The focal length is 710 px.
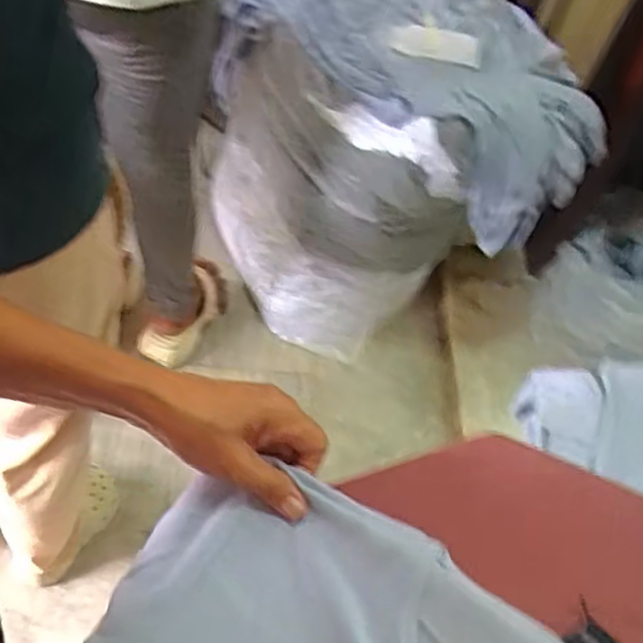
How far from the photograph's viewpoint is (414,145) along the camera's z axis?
122.2cm

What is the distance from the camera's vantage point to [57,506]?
108.0 centimetres

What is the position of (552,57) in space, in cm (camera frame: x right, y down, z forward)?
(39.5, -43.7, 134.7)

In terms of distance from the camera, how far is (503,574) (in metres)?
0.448

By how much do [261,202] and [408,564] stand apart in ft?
4.038

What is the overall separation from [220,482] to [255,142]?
3.903 feet

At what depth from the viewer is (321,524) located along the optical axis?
0.439 m

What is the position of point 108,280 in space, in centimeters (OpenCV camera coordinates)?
(-21.2, -3.4, 71.7)

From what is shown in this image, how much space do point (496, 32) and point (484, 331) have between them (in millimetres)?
615

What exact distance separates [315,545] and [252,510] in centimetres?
4.7

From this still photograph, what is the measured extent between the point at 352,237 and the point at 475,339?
1.324 ft

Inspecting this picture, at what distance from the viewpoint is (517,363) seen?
1595mm

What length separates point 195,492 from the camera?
0.438 meters

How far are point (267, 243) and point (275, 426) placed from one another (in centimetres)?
113.9

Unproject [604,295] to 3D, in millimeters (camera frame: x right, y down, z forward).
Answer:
(577, -38, 1517)

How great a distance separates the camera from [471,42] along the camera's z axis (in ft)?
4.211

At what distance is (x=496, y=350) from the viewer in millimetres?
1611

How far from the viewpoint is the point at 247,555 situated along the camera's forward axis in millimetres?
417
